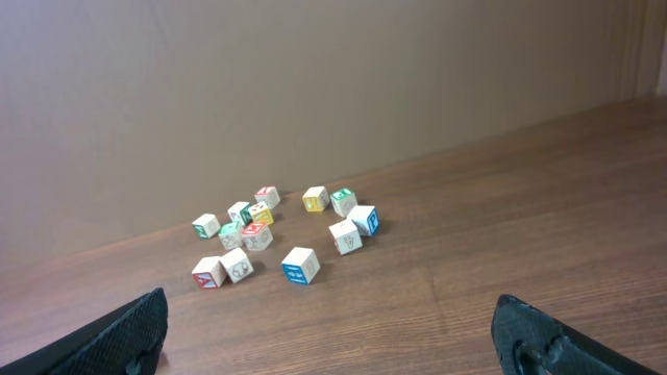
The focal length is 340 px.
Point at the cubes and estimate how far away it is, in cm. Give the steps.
Location: (300, 265)
Edge pixels: (290, 280), (313, 249)
Size in the image = sqrt((313 - 290)**2 + (280 - 249)**2) = 39 px
Real size ~ 4.6 cm
Distance from the camera = focal length * real size / size in the image = 340 * 4.6 / 39 = 40.1 cm
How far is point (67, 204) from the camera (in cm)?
65.1
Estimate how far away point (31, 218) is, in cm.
66.2
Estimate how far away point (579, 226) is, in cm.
34.9
